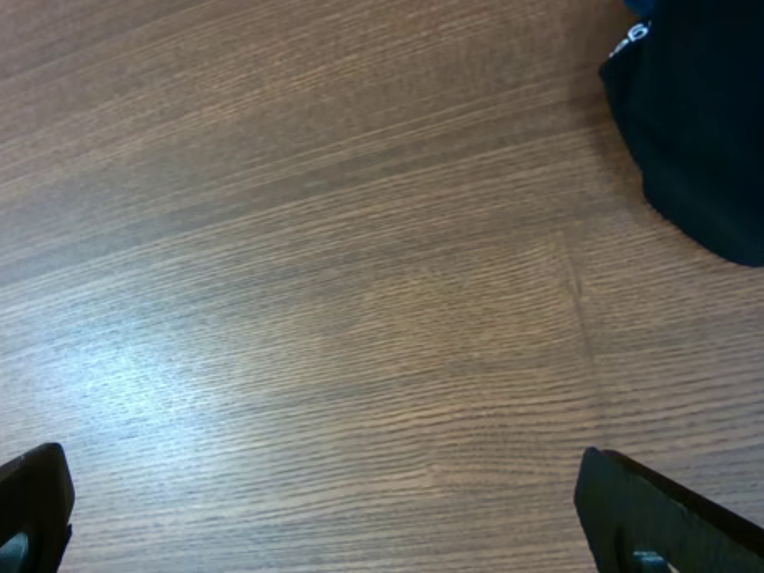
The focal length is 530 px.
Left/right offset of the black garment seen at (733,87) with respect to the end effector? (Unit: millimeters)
152 mm to the right or so.
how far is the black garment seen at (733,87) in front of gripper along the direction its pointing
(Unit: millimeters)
142 mm along the approach axis.
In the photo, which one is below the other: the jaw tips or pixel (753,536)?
Pixel (753,536) appears below the jaw tips in the photo.
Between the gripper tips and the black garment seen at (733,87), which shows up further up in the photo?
In the photo, the black garment seen at (733,87) appears further up.
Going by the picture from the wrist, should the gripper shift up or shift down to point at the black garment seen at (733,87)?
Shift up.
